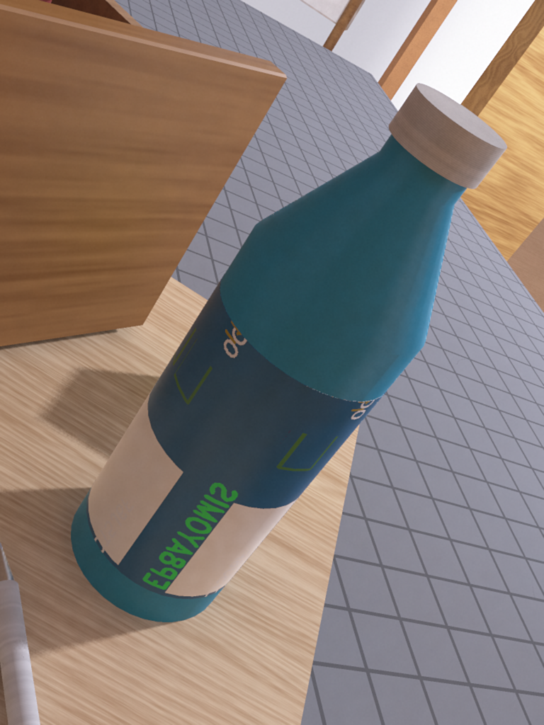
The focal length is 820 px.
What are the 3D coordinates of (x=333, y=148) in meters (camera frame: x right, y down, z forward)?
(0.066, -0.227, 0.869)

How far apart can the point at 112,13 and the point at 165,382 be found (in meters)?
0.213

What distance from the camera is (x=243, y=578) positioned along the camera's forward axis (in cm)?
33.4

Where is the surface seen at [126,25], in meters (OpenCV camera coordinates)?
(-0.050, -0.115, 0.280)

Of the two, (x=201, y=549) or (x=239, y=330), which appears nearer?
(x=239, y=330)

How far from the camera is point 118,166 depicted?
12.45 inches

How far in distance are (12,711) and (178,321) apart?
24.9 cm

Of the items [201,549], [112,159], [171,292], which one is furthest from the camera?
[171,292]

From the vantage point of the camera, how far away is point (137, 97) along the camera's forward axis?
296 mm

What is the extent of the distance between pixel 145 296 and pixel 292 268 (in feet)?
0.610

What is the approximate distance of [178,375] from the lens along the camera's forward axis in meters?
0.258

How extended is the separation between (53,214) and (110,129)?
0.040m

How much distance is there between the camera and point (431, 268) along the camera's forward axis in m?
0.232

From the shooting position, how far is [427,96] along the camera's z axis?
21.5 centimetres

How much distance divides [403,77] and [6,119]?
6.143ft

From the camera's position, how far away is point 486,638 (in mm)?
389

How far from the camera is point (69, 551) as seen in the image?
0.298 m

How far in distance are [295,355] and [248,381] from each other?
1.7 cm

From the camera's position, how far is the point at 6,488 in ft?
0.997

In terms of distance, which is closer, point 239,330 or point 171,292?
point 239,330

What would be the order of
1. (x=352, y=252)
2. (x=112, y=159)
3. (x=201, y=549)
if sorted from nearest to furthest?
(x=352, y=252), (x=201, y=549), (x=112, y=159)

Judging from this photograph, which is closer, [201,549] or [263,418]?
[263,418]

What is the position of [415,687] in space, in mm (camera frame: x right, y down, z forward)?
(59, 135, 340)
